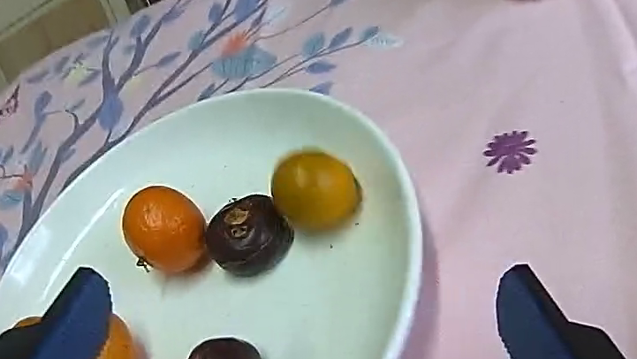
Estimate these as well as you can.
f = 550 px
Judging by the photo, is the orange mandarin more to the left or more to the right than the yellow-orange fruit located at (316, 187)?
left
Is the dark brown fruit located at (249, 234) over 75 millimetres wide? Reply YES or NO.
NO
